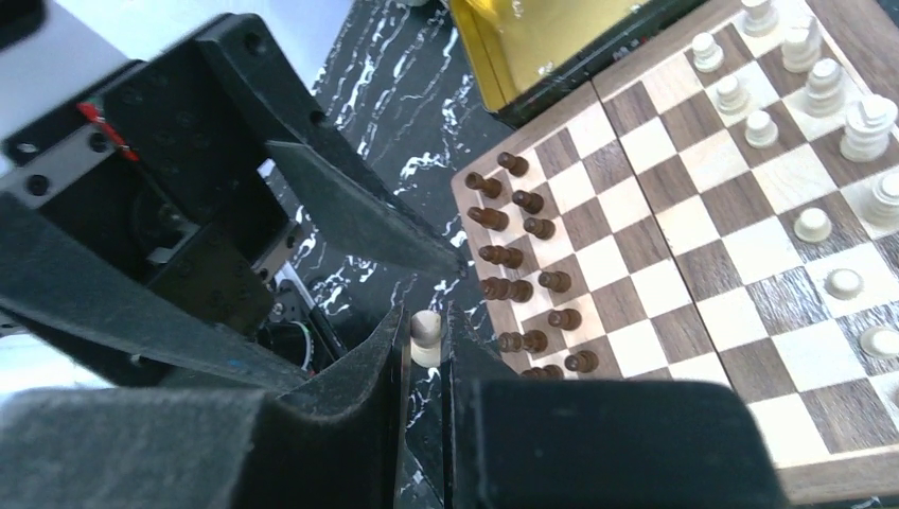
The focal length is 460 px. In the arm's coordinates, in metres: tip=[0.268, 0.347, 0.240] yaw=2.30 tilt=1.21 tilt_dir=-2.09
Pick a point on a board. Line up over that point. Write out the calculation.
Board: at (703, 302)
Where the gripper would land: (630, 334)
Gap right in the image ~ 0.044 m
Gap up in the image ~ 0.017 m
Image right, in the arm's axes = (cos(yaw), sin(yaw)) = (cos(2.30), sin(2.30)) = (-0.666, 0.746)
Image up, in the arm's axes = (-sin(yaw), cos(yaw)) = (-0.746, -0.666)
Move = gap right * image right + gap up * image up = 0.044 * (-0.666, 0.746) + 0.017 * (-0.746, -0.666) = (-0.042, 0.022) m
Goal = tip + move = (0.268, 0.347) + (-0.042, 0.022) = (0.226, 0.369) m
Length of the move = sqrt((-0.042)**2 + 0.022**2) = 0.047 m
Lined up to begin with (within 0.02 m)? 0.047 >= 0.02, so no
